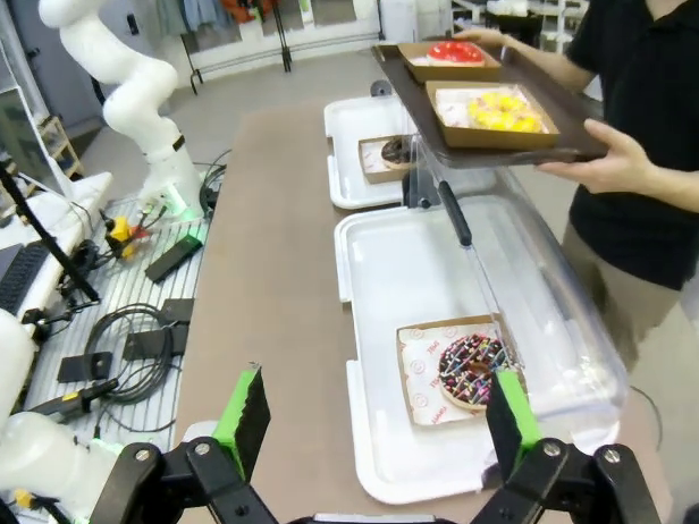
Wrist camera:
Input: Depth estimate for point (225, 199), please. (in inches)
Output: Roughly 32.5 inches.
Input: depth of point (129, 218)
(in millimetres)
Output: Roughly 1064 millimetres.
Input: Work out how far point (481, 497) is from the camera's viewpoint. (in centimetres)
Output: Roughly 36.7 centimetres.
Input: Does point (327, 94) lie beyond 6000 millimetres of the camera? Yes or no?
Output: No.
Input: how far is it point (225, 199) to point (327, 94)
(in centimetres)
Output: Roughly 272.9 centimetres.
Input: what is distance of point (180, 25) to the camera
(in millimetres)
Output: Roughly 3466 millimetres.
